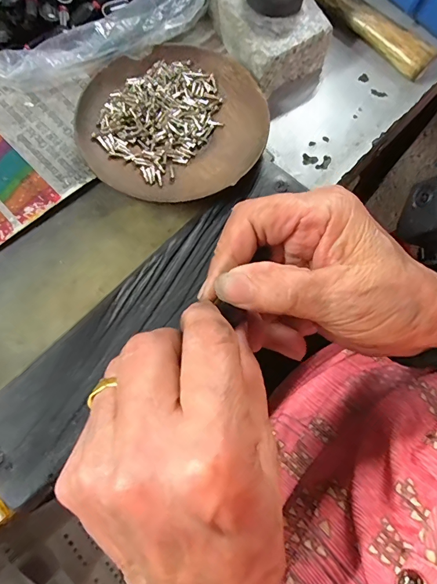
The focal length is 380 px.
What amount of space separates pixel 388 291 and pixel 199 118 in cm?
16.0

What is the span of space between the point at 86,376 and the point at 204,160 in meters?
0.143

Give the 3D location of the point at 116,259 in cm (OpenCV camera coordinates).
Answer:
(-5.9, -1.9, 22.0)

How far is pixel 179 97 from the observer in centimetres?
24.3

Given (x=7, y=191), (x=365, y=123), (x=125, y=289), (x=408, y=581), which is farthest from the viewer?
(x=365, y=123)

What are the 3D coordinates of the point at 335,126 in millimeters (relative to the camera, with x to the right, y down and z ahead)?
(80, -113, 258)

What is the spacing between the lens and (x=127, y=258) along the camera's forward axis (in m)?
0.221

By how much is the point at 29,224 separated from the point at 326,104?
21.3 centimetres

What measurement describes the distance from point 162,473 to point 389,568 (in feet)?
0.374

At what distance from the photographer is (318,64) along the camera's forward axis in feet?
0.867

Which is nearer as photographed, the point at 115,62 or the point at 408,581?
the point at 408,581

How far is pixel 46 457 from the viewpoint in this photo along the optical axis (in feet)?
0.585

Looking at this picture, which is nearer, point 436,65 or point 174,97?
point 174,97

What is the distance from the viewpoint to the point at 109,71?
241mm

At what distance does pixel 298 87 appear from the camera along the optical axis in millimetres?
266

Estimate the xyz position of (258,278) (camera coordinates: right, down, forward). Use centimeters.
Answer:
(1.6, -0.5, 15.7)

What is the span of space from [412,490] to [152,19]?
304mm

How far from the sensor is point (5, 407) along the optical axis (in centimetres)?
18.2

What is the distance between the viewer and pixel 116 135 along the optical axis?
0.762ft

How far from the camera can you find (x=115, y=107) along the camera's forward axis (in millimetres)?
234

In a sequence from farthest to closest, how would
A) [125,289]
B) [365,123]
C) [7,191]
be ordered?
[365,123]
[7,191]
[125,289]

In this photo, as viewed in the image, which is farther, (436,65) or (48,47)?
(436,65)

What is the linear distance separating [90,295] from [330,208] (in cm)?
13.5
